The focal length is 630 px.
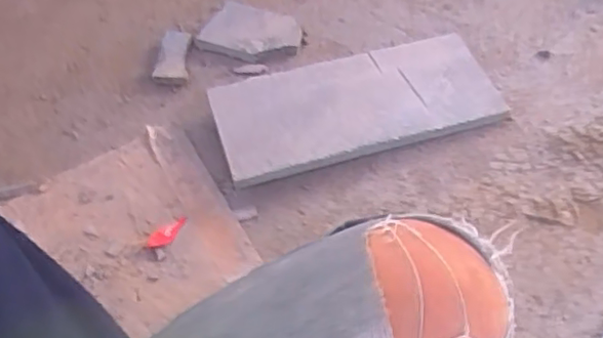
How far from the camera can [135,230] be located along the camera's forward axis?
3.038ft

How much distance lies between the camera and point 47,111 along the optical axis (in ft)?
3.561

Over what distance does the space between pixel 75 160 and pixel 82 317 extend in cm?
80.6

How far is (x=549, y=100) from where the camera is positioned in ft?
3.400

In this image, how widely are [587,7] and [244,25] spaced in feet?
2.041

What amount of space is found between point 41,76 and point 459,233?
99.0cm

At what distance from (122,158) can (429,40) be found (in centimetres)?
55.0

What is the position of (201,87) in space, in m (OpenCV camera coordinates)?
(-0.168, -0.137, 1.066)

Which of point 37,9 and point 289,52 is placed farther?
point 37,9

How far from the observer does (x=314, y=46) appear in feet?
3.737

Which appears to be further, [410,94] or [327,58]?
[327,58]

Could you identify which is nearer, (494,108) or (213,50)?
(494,108)

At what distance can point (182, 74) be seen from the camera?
1.089 m

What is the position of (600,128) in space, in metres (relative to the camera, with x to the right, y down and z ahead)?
(0.467, -0.063, 0.992)

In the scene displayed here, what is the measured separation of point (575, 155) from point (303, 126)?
41.6 centimetres

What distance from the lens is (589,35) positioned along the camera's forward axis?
44.39 inches

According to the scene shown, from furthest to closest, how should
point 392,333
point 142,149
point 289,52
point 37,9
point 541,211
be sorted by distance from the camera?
point 37,9, point 289,52, point 142,149, point 541,211, point 392,333

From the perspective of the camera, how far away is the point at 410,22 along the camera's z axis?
1.145 meters

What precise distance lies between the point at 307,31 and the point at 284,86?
16.0 centimetres

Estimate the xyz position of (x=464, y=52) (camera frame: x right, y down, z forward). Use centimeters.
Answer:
(27.8, -19.9, 108.7)

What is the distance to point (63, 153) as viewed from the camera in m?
1.037

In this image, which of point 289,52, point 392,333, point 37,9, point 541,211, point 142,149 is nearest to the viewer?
point 392,333

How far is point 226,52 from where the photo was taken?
3.653 ft
